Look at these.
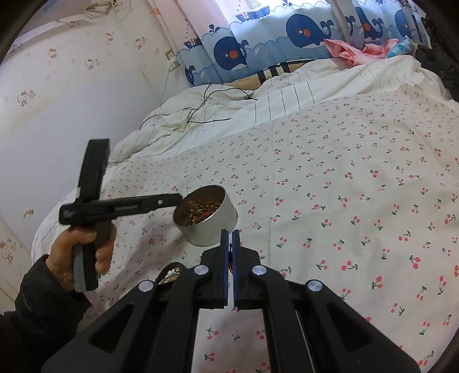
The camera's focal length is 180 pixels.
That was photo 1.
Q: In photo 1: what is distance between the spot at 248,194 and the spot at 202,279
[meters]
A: roughly 0.241 m
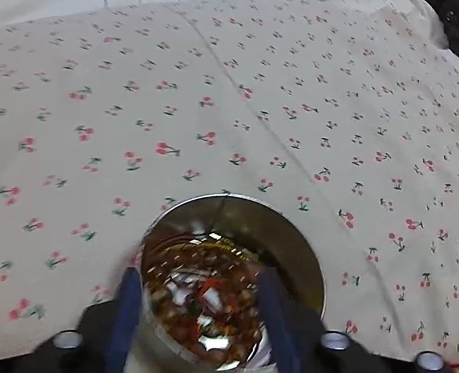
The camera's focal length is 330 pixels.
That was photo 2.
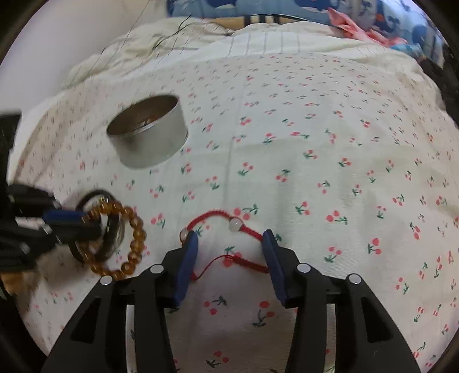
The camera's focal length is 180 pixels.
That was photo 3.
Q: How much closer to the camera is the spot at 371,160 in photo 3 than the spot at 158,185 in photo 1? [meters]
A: 0.367 m
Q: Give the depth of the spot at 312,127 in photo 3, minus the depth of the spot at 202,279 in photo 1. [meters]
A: 0.089 m
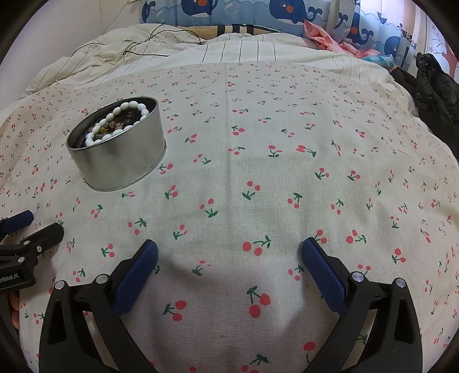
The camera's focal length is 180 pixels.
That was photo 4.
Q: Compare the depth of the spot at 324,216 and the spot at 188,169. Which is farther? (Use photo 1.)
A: the spot at 188,169
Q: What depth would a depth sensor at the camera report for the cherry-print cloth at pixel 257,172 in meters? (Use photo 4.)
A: roughly 0.127 m
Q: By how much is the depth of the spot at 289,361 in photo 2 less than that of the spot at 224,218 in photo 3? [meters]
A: 0.060 m
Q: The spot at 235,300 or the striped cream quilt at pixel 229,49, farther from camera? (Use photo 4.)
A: the striped cream quilt at pixel 229,49
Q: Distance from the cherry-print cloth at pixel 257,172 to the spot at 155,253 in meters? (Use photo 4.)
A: roughly 0.089 m
